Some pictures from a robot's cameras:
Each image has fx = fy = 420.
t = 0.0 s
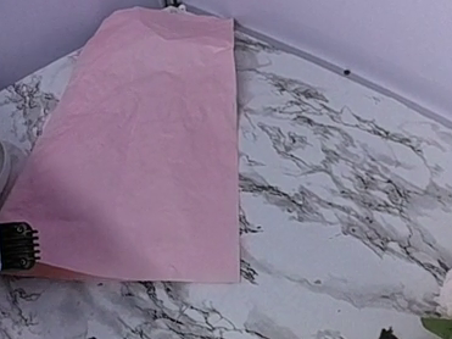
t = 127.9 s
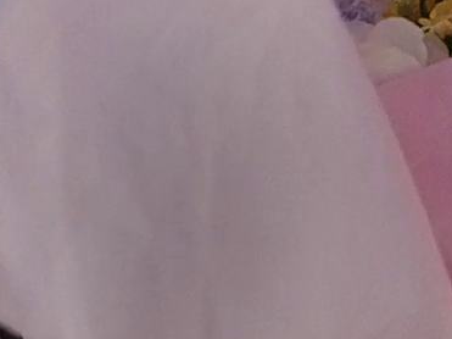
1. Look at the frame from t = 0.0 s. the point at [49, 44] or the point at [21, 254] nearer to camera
the point at [21, 254]
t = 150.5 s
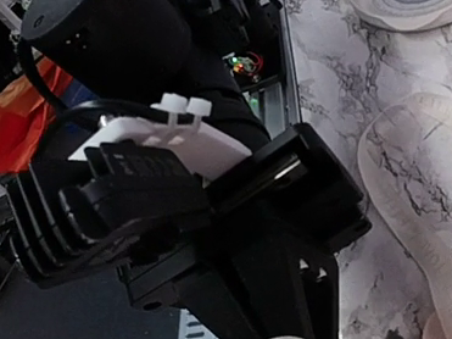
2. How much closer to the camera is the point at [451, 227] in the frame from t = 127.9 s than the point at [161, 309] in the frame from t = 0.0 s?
0.250 meters
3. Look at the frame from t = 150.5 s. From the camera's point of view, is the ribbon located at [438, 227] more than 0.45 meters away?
no
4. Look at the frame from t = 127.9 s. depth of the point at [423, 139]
approximately 0.107 meters
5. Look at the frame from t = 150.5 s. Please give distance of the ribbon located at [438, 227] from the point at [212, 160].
approximately 0.216 meters
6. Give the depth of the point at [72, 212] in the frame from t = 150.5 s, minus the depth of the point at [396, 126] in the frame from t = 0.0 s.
-0.414 meters
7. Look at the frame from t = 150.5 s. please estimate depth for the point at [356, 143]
approximately 0.372 meters
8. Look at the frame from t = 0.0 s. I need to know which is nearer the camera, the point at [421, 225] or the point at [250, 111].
the point at [421, 225]
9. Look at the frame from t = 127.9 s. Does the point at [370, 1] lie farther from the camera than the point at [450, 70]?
yes
